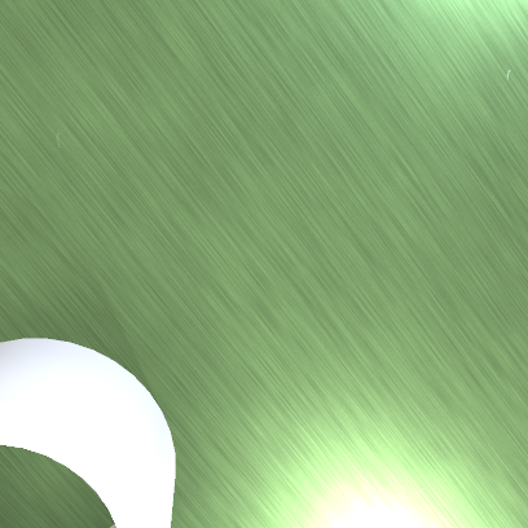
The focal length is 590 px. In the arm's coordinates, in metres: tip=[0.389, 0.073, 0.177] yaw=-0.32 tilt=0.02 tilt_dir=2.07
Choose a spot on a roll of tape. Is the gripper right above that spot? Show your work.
Roll of tape: at (55, 421)
Spot straight below the gripper: (231, 285)
Offset right in the picture: about -0.053 m
Offset up in the picture: about -0.027 m
Picture right, in the arm's axes = (cos(yaw), sin(yaw)) = (cos(-0.32), sin(-0.32)) = (0.949, -0.315)
Picture up, in the arm's axes = (-sin(yaw), cos(yaw)) = (0.315, 0.949)
Move = offset right * picture right + offset up * picture up = -0.053 * (0.949, -0.315) + (-0.027) * (0.315, 0.949) = (-0.059, -0.009) m
New position = tip + move = (0.389, 0.073) + (-0.059, -0.009) = (0.330, 0.064) m
Length of the move = sqrt((-0.059)^2 + (-0.009)^2) = 0.060 m
Lined up (within 0.02 m)? 0.060 >= 0.02, so no
